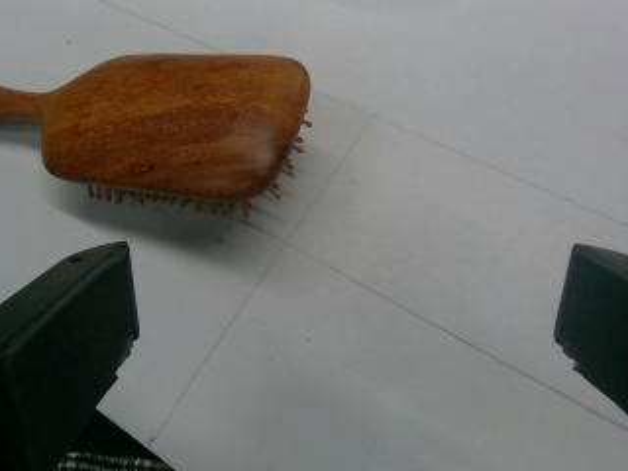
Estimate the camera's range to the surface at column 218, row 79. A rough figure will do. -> 19 cm
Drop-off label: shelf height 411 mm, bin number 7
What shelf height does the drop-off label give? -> 411 mm
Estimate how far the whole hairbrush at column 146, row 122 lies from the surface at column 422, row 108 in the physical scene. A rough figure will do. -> 15 cm
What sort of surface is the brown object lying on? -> It is lying on a flat, white surface with thin dark lines across it.
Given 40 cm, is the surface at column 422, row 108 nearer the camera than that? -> yes
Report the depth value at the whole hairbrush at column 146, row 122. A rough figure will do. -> 19 cm
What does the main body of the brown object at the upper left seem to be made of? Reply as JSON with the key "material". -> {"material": "wood"}
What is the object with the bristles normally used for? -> Brushing hair
